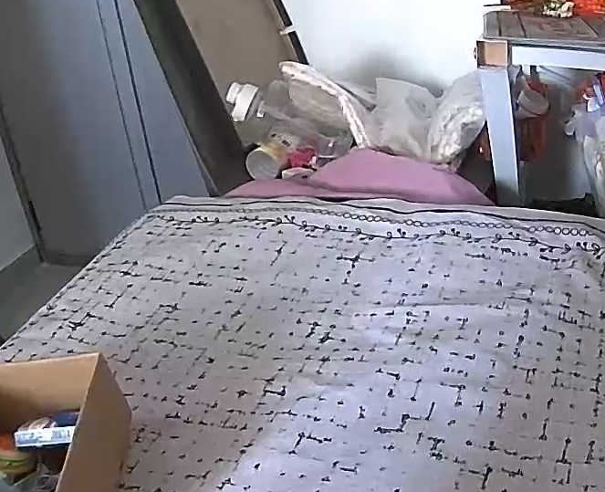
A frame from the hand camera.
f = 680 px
Behind point [249, 361], at a greater camera distance, sits point [596, 88], by 0.411 metres.
Comparing point [302, 265] with point [131, 36], the nearer to the camera is point [302, 265].
The depth of point [53, 306] is 0.833 metres.
Measured from the camera, point [393, 118] is 1.140 metres away.
The camera depth at point [65, 437] is 0.546 metres.
